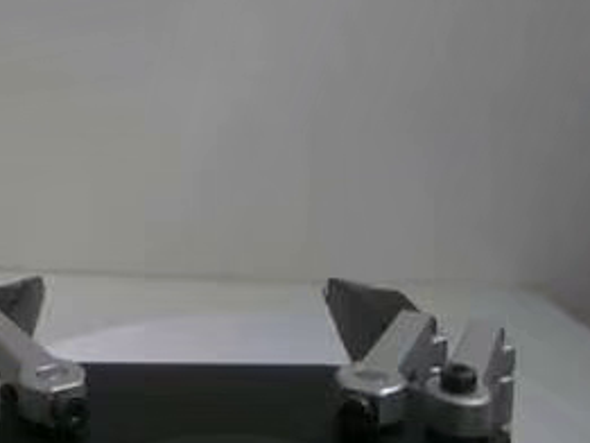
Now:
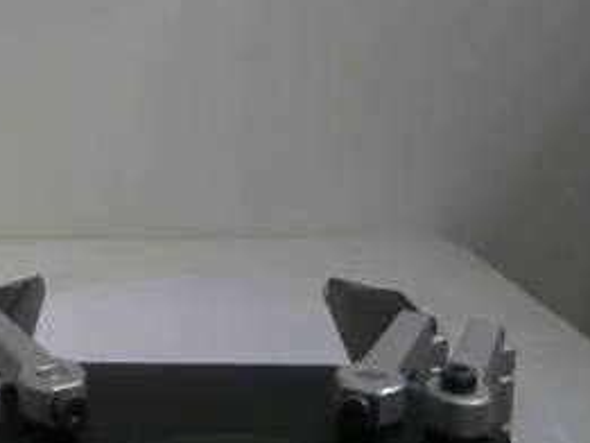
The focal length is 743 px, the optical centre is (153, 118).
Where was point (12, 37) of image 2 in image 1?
[100, 75]
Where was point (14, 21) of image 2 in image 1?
[103, 60]
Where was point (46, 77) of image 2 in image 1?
[131, 115]
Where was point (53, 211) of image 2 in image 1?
[133, 247]
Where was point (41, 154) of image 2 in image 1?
[124, 190]
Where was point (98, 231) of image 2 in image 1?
[176, 269]
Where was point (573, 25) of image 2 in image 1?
out of view
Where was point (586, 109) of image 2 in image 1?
out of view
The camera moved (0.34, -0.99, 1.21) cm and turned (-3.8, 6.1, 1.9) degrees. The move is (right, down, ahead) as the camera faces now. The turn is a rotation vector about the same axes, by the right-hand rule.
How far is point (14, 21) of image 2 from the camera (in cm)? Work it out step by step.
Same point in image 1: (103, 60)
Lens distortion: small
Corrected for the turn = (103, 60) rotated by (3.8, -6.1, -1.9) degrees = (19, 12)
Parallax in y = 12 − 21 = -9 px, too small to triangulate
Depth ≈ 66.7 cm
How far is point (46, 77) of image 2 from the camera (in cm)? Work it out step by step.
Same point in image 1: (131, 115)
Lens distortion: small
Corrected for the turn = (131, 115) rotated by (3.8, -6.1, -1.9) degrees = (50, 67)
Parallax in y = 67 − 77 = -10 px
Pixels from centre = 67 − 118 = -51 px
Depth = (focal length × move down − pixels from centre × move ahead) ÷ parallax = (743 × (-0.99) − (-51) × 1.21) ÷ (-10) = (-735.57 − (-61.71)) ÷ (-10) = -673.86 ÷ (-10) = 67.4 cm
